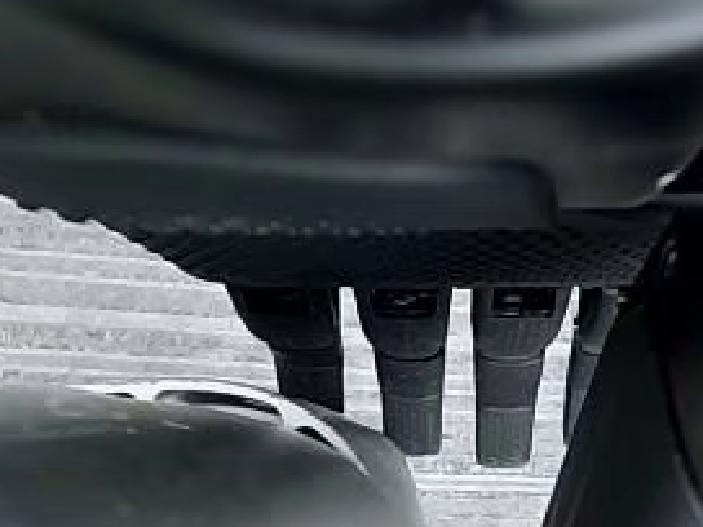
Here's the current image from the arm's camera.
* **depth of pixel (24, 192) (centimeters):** 7.3
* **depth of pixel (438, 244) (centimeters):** 8.9
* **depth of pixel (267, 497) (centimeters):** 8.4
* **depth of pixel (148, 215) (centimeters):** 7.5
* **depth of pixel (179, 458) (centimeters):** 8.2
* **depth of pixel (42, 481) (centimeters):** 7.1
